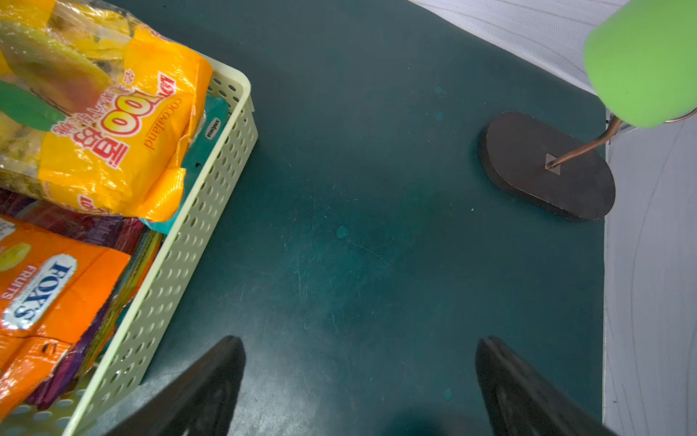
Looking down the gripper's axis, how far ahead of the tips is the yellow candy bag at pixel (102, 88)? Close to 0.132 metres.
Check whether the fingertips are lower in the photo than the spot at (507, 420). No.
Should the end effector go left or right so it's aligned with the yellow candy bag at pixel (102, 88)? For the yellow candy bag at pixel (102, 88), it's left.
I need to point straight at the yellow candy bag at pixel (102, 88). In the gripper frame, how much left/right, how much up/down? Aligning the claw with the yellow candy bag at pixel (102, 88) in the tool frame takes 0.186 metres to the left and 0.084 metres up.
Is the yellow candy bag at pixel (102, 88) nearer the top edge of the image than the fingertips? Yes.
